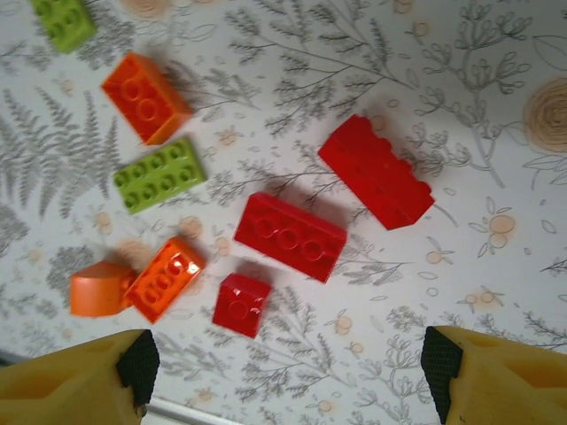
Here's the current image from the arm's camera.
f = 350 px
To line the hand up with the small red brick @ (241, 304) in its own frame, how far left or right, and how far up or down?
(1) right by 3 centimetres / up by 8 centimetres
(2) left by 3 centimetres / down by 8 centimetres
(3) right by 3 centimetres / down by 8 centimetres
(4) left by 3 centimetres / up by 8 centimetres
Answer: 2
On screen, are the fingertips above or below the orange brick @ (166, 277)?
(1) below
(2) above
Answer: 1
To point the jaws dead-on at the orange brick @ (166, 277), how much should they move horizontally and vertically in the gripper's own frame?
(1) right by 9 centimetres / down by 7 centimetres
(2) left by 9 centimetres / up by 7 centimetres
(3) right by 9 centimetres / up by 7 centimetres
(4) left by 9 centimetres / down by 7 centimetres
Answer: 4
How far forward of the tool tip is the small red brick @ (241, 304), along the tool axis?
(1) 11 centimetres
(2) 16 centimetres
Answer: 1
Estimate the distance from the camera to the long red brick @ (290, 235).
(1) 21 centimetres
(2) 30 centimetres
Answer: 1
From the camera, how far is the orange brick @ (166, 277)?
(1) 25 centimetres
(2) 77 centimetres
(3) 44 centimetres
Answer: 1
